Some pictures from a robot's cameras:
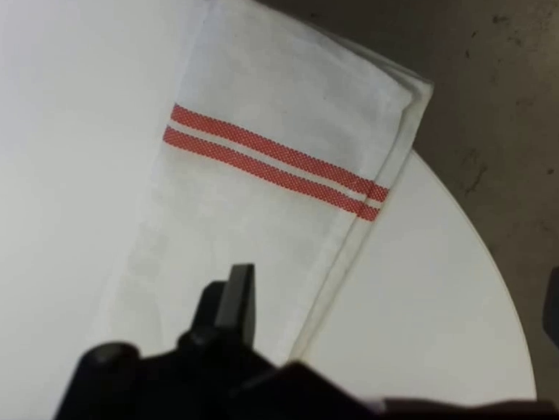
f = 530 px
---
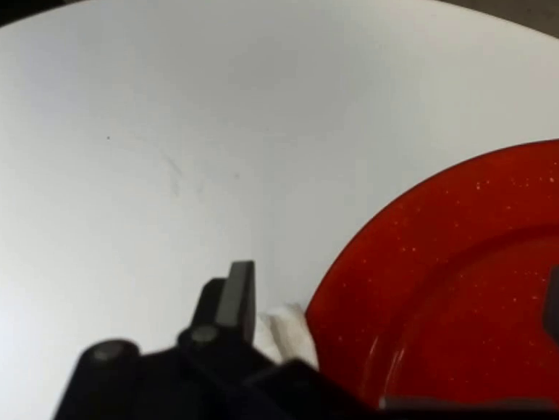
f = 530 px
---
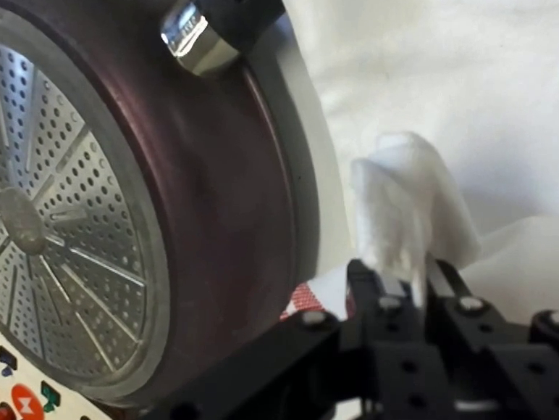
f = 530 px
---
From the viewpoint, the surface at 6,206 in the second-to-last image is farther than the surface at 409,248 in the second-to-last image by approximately 4 inches.
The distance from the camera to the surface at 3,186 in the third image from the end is 13 inches.
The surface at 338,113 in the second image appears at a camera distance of 12 inches.
